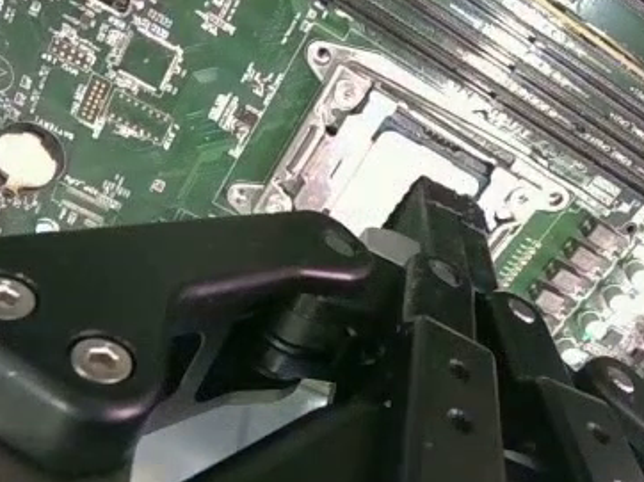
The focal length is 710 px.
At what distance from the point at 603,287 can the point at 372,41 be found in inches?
5.03

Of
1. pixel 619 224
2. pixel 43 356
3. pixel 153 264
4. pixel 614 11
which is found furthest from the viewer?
pixel 619 224

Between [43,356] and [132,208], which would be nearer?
[43,356]

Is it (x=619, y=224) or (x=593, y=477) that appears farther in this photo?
(x=619, y=224)

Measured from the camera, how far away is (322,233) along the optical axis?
0.116 metres

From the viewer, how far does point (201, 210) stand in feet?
0.835

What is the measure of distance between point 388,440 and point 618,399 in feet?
0.164

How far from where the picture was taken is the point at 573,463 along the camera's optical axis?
0.085m

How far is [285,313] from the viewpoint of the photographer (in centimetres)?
10.9

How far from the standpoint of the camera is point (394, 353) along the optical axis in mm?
100

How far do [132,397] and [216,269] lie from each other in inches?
1.07

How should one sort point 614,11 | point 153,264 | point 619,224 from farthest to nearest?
point 619,224 → point 614,11 → point 153,264

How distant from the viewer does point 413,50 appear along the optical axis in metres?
0.220

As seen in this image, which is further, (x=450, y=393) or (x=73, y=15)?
(x=73, y=15)

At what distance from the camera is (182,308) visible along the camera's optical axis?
0.089m

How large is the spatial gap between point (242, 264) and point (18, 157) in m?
0.169

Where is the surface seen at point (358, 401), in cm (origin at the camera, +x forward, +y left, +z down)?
(9.2, -0.5, 2.1)

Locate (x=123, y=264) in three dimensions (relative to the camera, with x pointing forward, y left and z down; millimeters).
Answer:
(89, 24, 3)

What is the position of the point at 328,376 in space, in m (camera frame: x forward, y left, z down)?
(0.116, -0.001, 0.022)

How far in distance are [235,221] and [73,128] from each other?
0.507 ft

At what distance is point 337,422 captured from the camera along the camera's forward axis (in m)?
0.086

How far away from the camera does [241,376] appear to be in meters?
0.110

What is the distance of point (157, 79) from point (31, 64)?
3.9 centimetres
